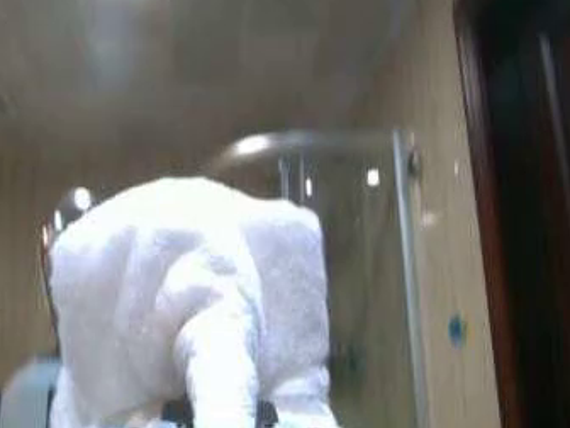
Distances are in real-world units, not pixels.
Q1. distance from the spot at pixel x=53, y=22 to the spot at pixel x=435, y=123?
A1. 1.40m.

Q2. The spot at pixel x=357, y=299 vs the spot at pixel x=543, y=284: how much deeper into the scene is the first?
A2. 0.75m.

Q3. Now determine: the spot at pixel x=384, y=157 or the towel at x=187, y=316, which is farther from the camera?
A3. The spot at pixel x=384, y=157.

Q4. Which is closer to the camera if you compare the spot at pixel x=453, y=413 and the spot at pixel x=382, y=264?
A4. The spot at pixel x=453, y=413.

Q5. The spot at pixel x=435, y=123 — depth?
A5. 1.99m.

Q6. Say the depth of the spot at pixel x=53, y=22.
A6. 1.96m.

